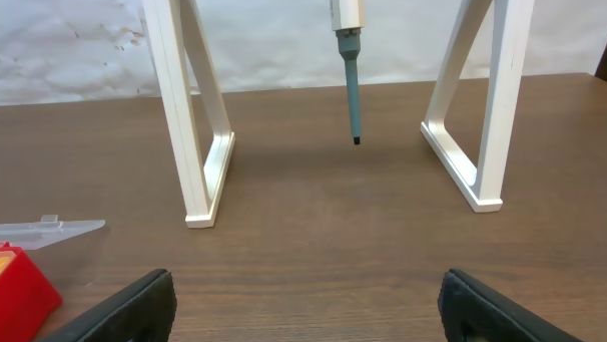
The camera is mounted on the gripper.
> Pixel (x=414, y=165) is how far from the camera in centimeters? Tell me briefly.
It's roughly 39.0 cm from the lens.
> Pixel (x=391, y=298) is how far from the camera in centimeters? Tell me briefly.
Roughly 25.1 cm from the viewpoint.
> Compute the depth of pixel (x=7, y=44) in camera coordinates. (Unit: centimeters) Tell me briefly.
Pixel (x=7, y=44) sits about 54.4 cm away.
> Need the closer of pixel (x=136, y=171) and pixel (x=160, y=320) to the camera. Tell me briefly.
I'd say pixel (x=160, y=320).
